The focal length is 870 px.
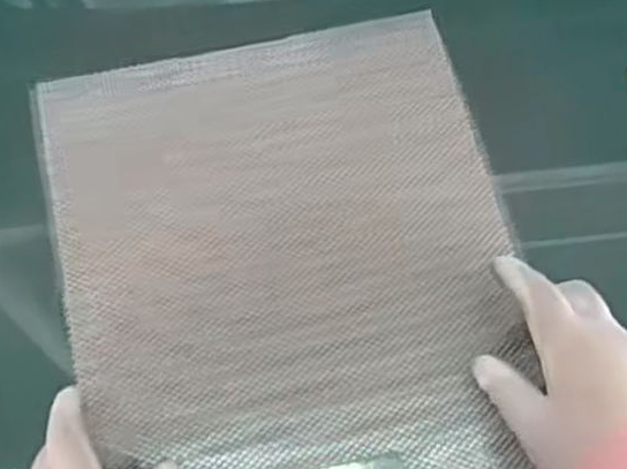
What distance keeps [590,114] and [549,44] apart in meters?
0.087

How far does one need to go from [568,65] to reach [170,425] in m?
0.626

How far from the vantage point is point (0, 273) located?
35.50 inches

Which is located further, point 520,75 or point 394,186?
point 520,75

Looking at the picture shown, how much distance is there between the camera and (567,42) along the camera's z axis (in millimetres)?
921

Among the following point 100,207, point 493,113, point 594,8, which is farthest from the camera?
point 493,113

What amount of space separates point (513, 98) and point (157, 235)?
548 millimetres

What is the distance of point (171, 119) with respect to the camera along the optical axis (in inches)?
22.80

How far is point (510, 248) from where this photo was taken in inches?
21.22

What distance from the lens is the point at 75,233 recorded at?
53.2cm

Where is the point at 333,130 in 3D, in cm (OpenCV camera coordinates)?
(1.3, -6.9, 58.7)

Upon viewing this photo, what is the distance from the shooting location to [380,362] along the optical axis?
53.2 cm

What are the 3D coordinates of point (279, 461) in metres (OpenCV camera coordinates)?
(-0.020, 0.131, 0.497)

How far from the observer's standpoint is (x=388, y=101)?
586 mm

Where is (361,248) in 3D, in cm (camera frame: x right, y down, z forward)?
(3.1, 0.9, 56.5)

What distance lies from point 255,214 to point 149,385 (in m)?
0.132

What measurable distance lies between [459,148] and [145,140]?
204 millimetres

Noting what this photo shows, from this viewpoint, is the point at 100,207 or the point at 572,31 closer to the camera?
the point at 100,207

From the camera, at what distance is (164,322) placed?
0.535 metres

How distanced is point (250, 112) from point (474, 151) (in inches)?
5.92

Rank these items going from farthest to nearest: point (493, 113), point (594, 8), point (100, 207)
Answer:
point (493, 113), point (594, 8), point (100, 207)

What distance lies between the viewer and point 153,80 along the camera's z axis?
58.6 centimetres

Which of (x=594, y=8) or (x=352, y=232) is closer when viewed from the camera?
(x=352, y=232)
